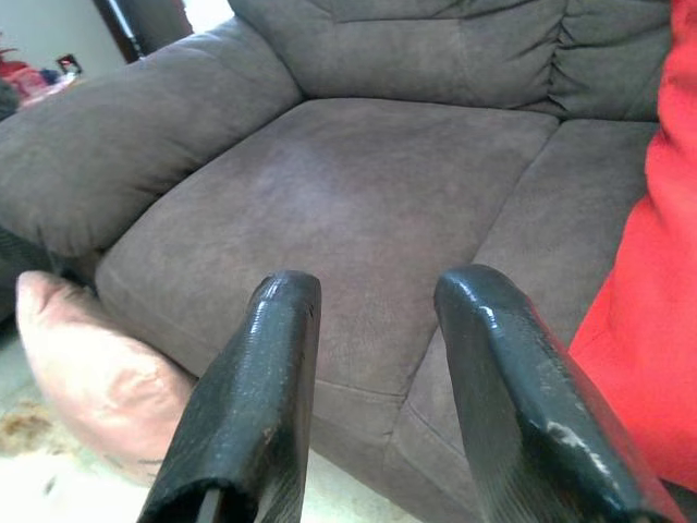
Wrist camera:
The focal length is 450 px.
Which one is deeper in the image, point (326, 98) or point (205, 179)? Reply in plain English.
=> Probably point (326, 98).
Camera distance of point (198, 255)? Reply in plain English.
=> The camera is 54.6 cm from point (198, 255).
Camera-to-point (257, 246) range? Reply in plain English.
=> Roughly 51.8 cm.
Estimate depth: point (172, 50). Reply in plain English.
=> 82.1 cm from the camera.
